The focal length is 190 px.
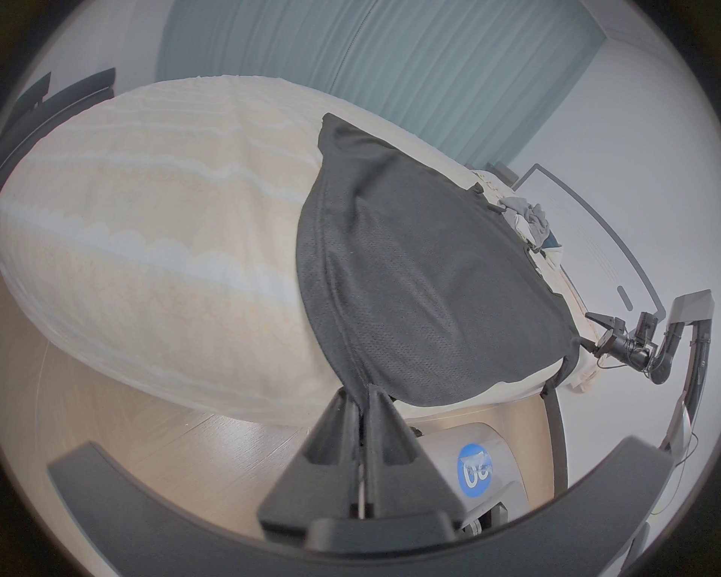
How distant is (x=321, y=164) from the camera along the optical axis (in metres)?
0.171

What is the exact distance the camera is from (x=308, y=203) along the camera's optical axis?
12.2cm

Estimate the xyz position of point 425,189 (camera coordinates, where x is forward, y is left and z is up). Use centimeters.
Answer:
(23.9, -9.0, 13.5)

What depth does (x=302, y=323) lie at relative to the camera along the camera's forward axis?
8.9 cm

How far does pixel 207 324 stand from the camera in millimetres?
73

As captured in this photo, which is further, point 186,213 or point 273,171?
point 273,171

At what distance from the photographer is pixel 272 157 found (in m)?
0.146

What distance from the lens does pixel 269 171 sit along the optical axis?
0.432 feet

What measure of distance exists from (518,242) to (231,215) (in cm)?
59.0

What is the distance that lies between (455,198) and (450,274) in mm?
206

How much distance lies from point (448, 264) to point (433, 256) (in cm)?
1.7

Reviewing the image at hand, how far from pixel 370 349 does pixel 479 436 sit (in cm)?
35.4

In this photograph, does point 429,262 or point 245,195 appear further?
point 429,262

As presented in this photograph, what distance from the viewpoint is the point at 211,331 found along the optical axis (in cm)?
7.4

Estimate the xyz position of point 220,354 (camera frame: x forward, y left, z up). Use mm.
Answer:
(78, 65, -31)

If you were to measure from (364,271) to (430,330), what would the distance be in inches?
2.16

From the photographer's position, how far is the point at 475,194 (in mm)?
452

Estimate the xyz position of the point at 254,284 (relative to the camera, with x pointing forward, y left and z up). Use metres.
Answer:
(0.084, 0.049, 0.002)

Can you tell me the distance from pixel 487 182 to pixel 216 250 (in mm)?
1676

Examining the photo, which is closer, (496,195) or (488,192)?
(488,192)

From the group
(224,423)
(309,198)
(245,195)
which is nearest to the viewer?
(245,195)

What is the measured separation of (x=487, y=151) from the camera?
4.527 ft

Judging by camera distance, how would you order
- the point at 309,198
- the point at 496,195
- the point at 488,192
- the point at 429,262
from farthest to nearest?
the point at 496,195 → the point at 488,192 → the point at 429,262 → the point at 309,198
